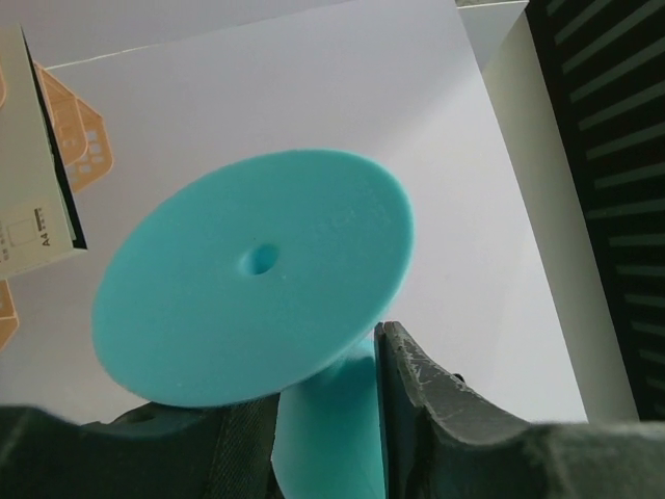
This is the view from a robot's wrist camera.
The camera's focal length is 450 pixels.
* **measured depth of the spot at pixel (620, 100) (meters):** 2.0
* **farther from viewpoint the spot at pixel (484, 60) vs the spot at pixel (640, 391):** spot at pixel (640, 391)
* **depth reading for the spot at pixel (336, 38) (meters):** 0.8
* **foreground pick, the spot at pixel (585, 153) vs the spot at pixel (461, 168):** spot at pixel (461, 168)
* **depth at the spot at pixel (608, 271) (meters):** 2.3
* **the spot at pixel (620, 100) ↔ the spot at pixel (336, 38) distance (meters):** 1.8
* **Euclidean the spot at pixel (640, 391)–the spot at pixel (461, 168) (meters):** 2.2
